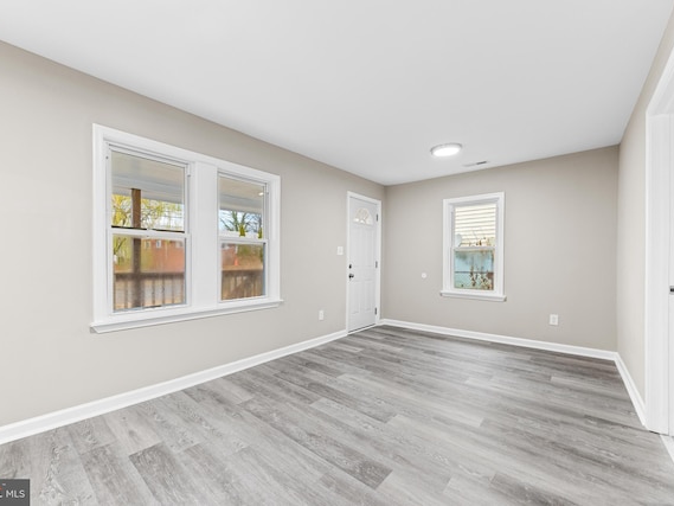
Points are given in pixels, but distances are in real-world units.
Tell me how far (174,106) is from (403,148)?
2.54 metres

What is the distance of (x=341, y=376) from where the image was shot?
3181mm

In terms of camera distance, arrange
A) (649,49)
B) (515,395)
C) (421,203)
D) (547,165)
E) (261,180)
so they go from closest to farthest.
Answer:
(649,49), (515,395), (261,180), (547,165), (421,203)

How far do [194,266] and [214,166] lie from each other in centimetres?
103

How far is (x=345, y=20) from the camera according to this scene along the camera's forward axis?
5.95 ft

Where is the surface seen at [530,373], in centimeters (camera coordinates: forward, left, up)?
(330, -200, -126)

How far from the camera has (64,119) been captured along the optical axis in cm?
219

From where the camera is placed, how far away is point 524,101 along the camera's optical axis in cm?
273

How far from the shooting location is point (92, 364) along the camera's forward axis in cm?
231

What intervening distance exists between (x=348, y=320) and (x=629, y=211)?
139 inches

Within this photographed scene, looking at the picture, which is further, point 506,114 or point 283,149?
point 283,149

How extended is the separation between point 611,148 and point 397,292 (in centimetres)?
343

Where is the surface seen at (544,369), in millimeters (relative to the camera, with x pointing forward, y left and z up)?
(3449, -2238, -1259)

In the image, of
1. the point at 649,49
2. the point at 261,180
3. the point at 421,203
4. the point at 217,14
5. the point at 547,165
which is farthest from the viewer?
the point at 421,203

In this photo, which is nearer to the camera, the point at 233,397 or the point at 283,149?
the point at 233,397

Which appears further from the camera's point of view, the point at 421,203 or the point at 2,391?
the point at 421,203

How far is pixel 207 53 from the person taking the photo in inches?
82.4

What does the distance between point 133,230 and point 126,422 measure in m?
1.48

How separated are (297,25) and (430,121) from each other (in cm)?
172

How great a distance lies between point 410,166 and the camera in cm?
457

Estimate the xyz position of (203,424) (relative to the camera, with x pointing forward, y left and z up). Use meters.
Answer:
(2.21, 0.97, -1.24)

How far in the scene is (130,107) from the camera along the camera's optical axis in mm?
2534

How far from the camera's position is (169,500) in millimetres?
1523
